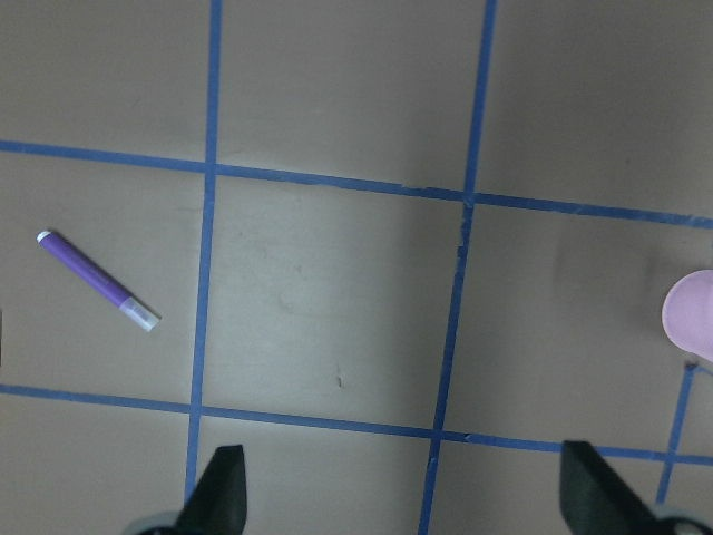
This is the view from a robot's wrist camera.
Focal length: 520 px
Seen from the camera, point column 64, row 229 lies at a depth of 48.6 centimeters.
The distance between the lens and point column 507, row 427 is 52.0 centimeters.
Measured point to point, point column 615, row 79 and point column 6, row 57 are 54.8 centimeters apart.
